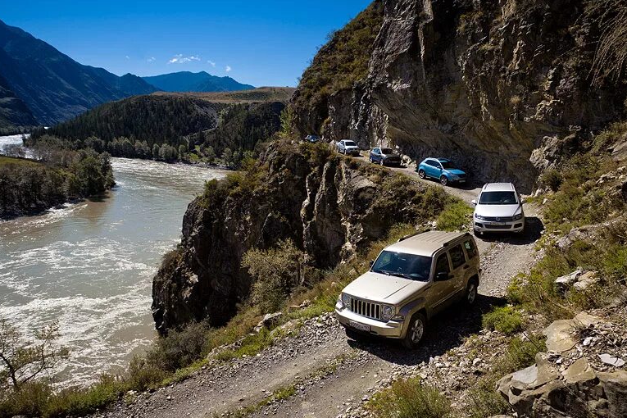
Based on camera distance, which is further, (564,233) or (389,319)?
(564,233)

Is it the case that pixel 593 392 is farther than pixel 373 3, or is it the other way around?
pixel 373 3

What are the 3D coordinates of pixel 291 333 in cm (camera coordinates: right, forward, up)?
(-60, 1025, -352)

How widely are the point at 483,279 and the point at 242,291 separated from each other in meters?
23.3

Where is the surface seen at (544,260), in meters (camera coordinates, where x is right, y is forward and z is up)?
(6.17, 9.28, -1.36)

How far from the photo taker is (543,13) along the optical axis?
1754cm

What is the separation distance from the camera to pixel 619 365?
136 inches

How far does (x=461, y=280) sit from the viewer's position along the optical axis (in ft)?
27.7

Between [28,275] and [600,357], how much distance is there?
51.1 m

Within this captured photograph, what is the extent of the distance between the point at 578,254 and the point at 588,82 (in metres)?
13.1

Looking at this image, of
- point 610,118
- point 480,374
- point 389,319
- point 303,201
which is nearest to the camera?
point 480,374

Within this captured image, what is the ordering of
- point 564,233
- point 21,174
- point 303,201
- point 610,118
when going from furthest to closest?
1. point 21,174
2. point 303,201
3. point 610,118
4. point 564,233

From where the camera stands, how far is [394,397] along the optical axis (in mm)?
5782

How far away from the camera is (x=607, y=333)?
154 inches

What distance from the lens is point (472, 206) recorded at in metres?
18.2

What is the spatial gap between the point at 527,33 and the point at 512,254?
1318 cm

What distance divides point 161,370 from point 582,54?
21772mm

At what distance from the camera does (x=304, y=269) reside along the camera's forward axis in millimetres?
25738

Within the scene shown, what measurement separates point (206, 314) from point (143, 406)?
2359cm

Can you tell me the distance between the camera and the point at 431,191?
21.0 m

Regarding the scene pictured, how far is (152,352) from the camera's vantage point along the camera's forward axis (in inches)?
678

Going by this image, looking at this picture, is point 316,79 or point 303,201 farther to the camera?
point 316,79

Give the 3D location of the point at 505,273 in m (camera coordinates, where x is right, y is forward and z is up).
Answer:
(5.94, 10.83, -1.98)
